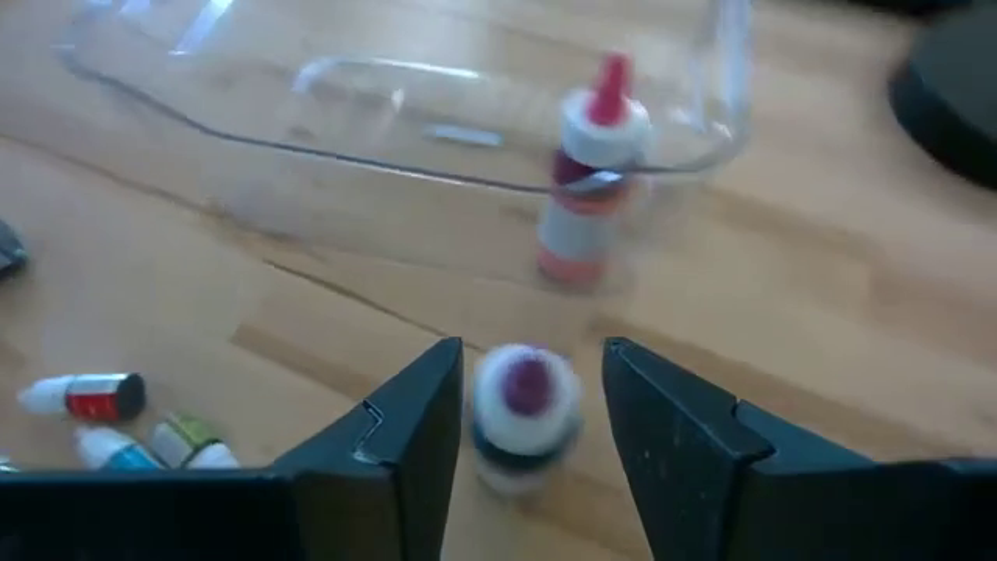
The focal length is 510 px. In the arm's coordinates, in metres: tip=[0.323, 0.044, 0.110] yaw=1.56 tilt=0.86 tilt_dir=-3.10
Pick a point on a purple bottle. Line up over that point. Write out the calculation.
Purple bottle: at (527, 409)
Going straight down, the gripper lands at: (543, 394)
Error right in the picture ≈ -0.004 m
Error up in the picture ≈ -0.003 m
Picture right, in the arm's axes = (cos(yaw), sin(yaw)) = (cos(1.56), sin(1.56)) = (0.011, 1.000)
Picture up, in the arm's axes = (-sin(yaw), cos(yaw)) = (-1.000, 0.011)
Move = error right · picture right + error up · picture up = -0.004 · (0.011, 1.000) + (-0.003) · (-1.000, 0.011) = (0.003, -0.004) m
Target = tip + move = (0.323, 0.044) + (0.003, -0.004) = (0.326, 0.040) m
Length of the move = √(0.003² + (-0.004)²) = 0.005 m
Already lined up (within 0.02 m)? 0.005 < 0.02, so yes
